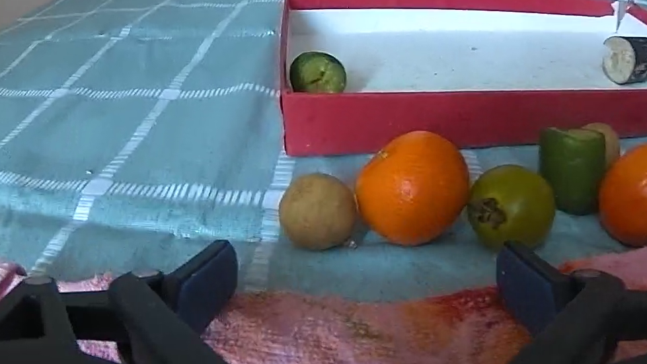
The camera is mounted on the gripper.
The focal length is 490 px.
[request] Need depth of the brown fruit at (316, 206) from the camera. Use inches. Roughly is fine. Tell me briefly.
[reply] The distance from the camera to the brown fruit at (316, 206) is 7 inches.
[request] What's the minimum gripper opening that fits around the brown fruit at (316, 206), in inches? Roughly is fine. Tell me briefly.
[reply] To fit around the brown fruit at (316, 206), the fingers should spread 1 inch.
